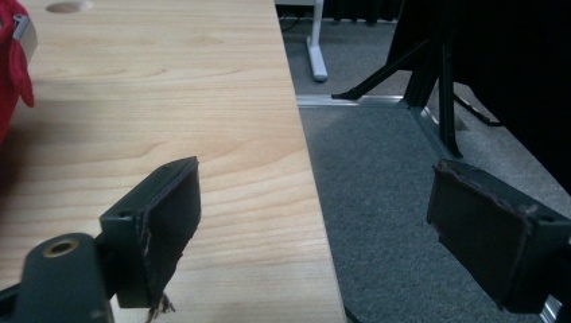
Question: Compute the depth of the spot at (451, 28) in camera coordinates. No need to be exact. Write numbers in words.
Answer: One hundred seven centimetres.

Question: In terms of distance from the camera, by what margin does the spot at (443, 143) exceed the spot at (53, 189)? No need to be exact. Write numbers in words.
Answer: Ninety-nine centimetres.

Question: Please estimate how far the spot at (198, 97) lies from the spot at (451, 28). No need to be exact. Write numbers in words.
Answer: One hundred seventeen centimetres.

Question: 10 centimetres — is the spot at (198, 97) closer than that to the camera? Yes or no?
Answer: No.

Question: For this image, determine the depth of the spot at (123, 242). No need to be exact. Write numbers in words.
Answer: Six centimetres.

